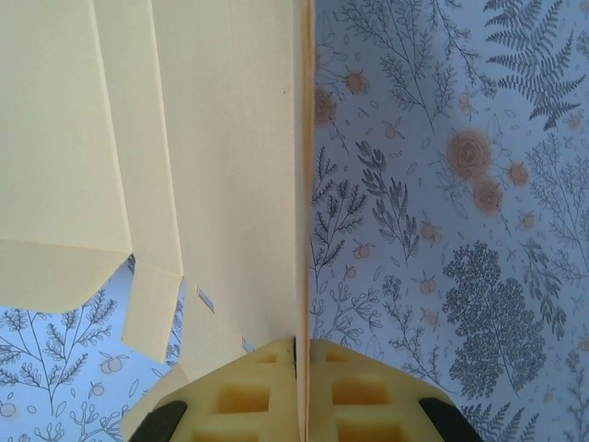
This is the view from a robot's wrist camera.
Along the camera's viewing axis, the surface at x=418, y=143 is 30.0 centimeters out.
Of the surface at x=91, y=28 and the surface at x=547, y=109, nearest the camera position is the surface at x=91, y=28.
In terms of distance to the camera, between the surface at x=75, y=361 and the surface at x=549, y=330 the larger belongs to the surface at x=549, y=330.
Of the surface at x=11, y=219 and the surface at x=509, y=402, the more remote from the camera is the surface at x=509, y=402.
